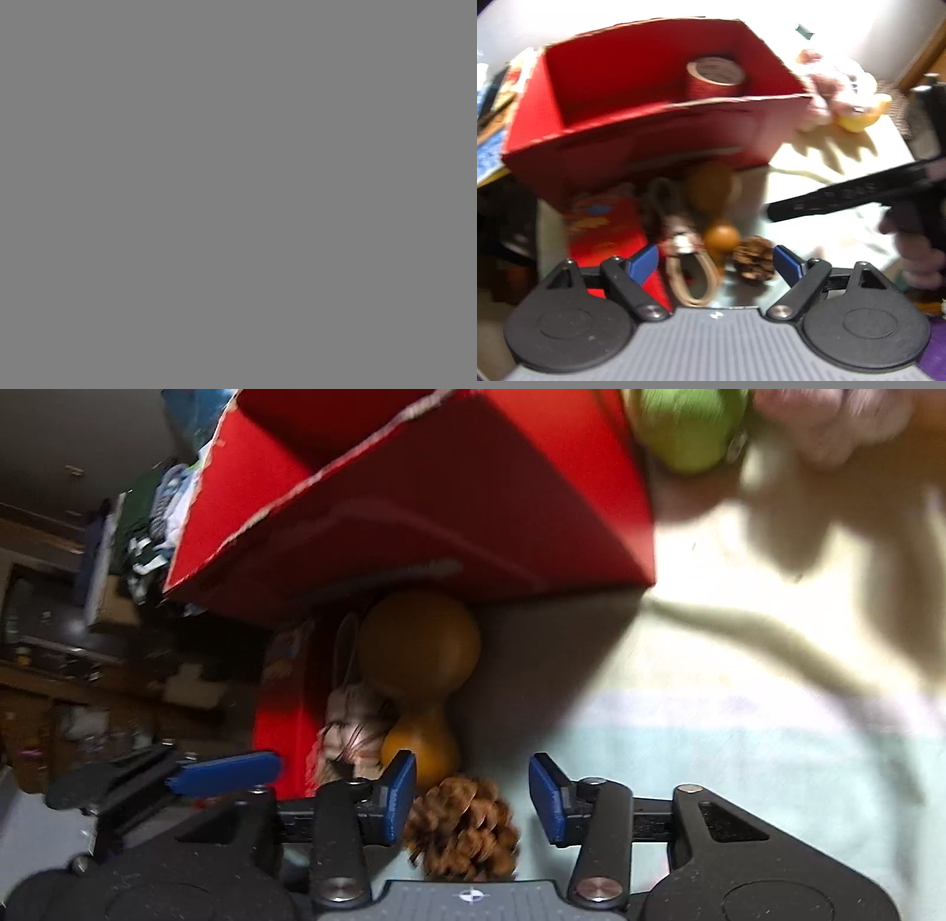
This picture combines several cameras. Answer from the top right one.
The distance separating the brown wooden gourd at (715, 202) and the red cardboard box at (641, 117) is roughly 4.2 inches.
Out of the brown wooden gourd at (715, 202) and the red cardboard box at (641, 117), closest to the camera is the red cardboard box.
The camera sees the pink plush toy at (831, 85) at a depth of 10.9 inches.
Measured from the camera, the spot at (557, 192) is 6.8 inches away.
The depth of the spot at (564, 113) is 10.3 inches.
